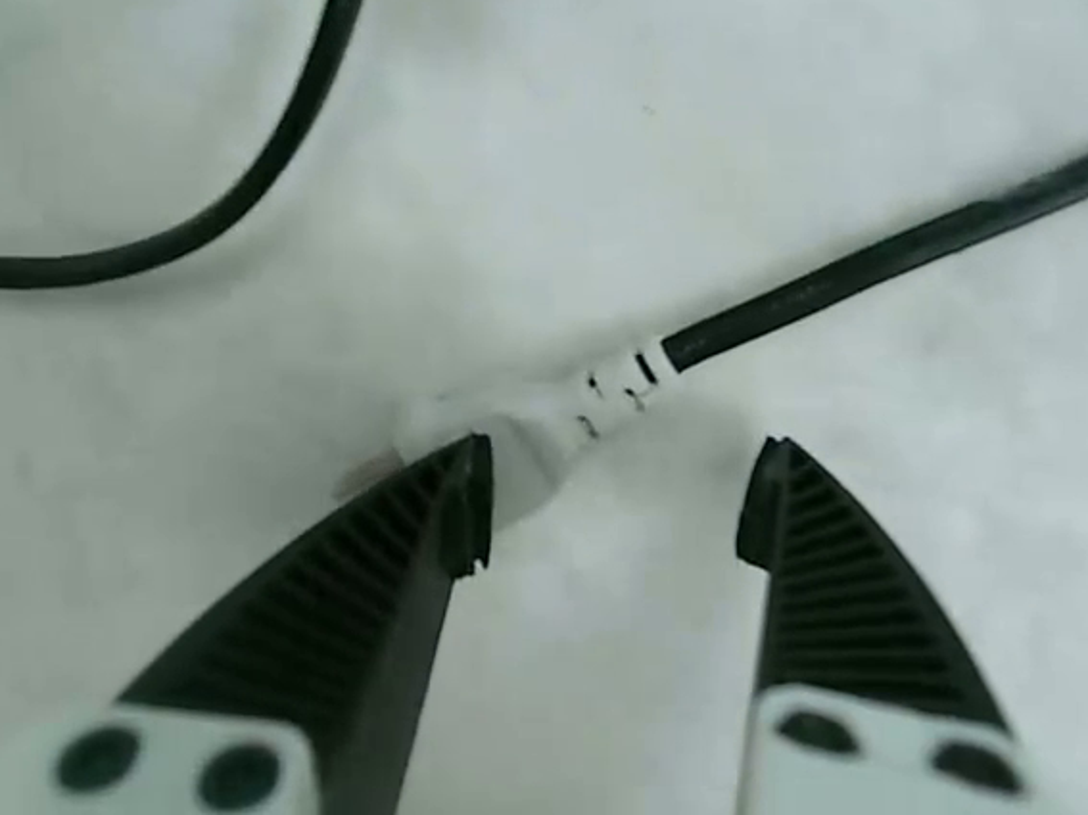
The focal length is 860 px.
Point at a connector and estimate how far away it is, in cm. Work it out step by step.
Position in the image: (542, 422)
Opposite edges: (497, 389), (529, 513)
Apparent span = √((529 - 497)² + (513 - 389)²) = 128 px
Actual span ≈ 2.3 cm
Depth = focal length · actual span / apparent span = 860 · 2.3 / 128 = 15.5 cm
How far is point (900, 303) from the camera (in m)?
0.132
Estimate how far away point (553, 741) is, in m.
0.165
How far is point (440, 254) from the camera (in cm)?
13.6
